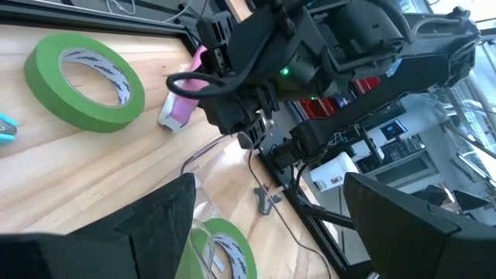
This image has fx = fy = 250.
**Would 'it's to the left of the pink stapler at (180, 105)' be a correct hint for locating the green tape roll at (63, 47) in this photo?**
yes

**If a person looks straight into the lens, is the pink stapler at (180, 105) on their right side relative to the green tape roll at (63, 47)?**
no

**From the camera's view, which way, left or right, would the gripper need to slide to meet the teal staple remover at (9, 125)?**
left

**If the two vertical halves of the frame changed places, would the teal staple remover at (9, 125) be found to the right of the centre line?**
yes

